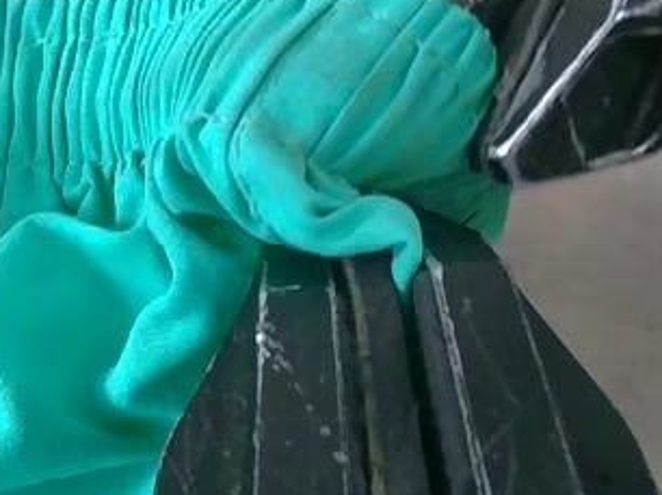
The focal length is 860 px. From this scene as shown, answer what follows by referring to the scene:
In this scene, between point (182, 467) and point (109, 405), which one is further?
point (109, 405)

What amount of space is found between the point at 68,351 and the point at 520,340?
0.051 meters

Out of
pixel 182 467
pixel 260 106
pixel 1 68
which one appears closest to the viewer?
pixel 182 467

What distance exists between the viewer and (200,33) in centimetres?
9.4

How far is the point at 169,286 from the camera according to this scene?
90mm

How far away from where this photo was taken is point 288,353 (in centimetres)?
6.6

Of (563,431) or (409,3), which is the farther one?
(409,3)

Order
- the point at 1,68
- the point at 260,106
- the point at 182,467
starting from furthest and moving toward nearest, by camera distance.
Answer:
the point at 1,68, the point at 260,106, the point at 182,467

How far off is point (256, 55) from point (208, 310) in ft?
0.086

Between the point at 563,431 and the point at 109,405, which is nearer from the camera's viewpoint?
the point at 563,431

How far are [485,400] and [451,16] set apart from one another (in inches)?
1.61

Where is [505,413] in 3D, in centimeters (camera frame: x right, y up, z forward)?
(1.2, -1.2, 6.2)

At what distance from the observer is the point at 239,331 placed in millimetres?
68

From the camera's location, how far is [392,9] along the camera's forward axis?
0.287ft

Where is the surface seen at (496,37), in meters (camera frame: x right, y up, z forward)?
(0.017, 0.022, 0.088)

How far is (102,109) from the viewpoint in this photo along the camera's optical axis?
110mm

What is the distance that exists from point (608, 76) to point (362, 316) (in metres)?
0.035

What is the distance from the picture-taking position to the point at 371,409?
0.063 metres

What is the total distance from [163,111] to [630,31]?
0.050 m

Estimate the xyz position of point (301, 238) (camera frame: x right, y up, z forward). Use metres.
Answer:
(-0.003, 0.001, 0.076)

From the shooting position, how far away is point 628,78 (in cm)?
8.6

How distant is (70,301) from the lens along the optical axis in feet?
0.315
